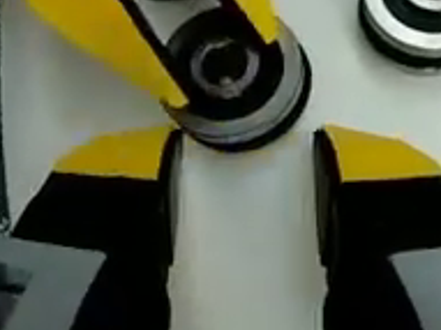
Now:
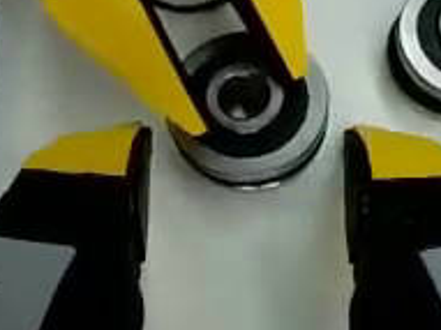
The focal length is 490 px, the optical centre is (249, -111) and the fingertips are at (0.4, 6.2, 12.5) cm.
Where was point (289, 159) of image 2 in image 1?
[271, 116]
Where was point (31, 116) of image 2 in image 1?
[43, 115]
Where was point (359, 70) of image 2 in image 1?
[330, 30]
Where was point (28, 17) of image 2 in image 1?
[26, 22]
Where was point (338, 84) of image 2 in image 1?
[312, 46]
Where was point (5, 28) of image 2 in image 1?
[10, 36]
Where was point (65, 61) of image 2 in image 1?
[61, 57]
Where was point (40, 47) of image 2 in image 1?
[39, 48]
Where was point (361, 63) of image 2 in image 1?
[331, 24]
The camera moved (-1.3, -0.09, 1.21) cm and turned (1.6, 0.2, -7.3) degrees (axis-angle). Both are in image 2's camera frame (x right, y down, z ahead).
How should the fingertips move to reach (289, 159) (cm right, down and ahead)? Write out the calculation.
In image 1: (271, 116)
Lens distortion: too large to triangulate
Depth by eye ≈ 10.4 cm
Right of the camera ≈ 1.0 cm
Down from the camera ≈ 6.4 cm
Offset = (right, down, depth) - fingertips = (1.0, 6.4, 10.4) - (0.4, 6.2, 12.5) = (0.6, 0.2, -2.1) cm
Is that point where the fingertips would close? yes
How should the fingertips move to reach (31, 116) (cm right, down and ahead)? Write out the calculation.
In image 1: (43, 115)
Lens distortion: too large to triangulate
Depth by eye ≈ 13.2 cm
Right of the camera ≈ -6.9 cm
Down from the camera ≈ 7.2 cm
Offset = (right, down, depth) - fingertips = (-6.9, 7.2, 13.2) - (0.4, 6.2, 12.5) = (-7.3, 1.0, 0.7) cm
Is that point where the fingertips would close? no
